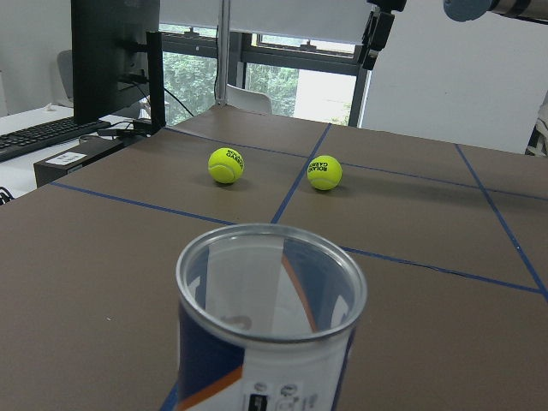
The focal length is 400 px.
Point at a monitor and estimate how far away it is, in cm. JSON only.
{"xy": [116, 38], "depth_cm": 98.7}
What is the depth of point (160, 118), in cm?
115.2
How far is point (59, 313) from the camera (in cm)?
42.0
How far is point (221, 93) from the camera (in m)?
1.362
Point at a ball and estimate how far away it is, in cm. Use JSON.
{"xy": [225, 164], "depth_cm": 74.3}
